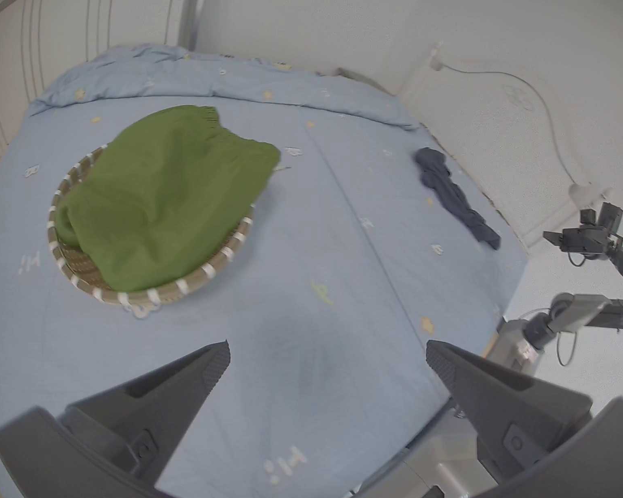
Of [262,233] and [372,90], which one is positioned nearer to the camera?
[262,233]

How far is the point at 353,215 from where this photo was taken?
43.7 cm

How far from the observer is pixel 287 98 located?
629 millimetres

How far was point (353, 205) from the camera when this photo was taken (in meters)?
0.456

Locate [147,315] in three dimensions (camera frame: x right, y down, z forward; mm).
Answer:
(-201, 82, 218)

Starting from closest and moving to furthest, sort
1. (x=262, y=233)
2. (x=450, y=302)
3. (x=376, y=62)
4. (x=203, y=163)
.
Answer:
(x=203, y=163), (x=262, y=233), (x=450, y=302), (x=376, y=62)

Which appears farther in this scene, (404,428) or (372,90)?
(372,90)

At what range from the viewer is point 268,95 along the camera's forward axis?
59.2 cm

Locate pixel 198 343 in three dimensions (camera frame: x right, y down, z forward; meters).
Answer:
(-0.135, 0.112, 0.226)

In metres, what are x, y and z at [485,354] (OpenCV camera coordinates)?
(0.389, 0.247, 0.357)

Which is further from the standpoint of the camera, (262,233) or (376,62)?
(376,62)

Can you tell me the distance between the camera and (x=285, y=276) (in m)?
0.312

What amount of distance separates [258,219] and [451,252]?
1.651ft

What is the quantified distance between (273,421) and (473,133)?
1.550 meters

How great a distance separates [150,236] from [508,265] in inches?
40.59

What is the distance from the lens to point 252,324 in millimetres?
261

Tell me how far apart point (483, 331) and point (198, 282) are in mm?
579

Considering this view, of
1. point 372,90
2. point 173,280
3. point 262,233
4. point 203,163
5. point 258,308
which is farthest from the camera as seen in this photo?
point 372,90

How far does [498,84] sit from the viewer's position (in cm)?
71.2

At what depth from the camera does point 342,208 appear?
0.436 metres

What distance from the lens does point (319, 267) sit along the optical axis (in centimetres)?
34.1

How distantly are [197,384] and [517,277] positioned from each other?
102.0 cm

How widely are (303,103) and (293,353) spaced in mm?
769
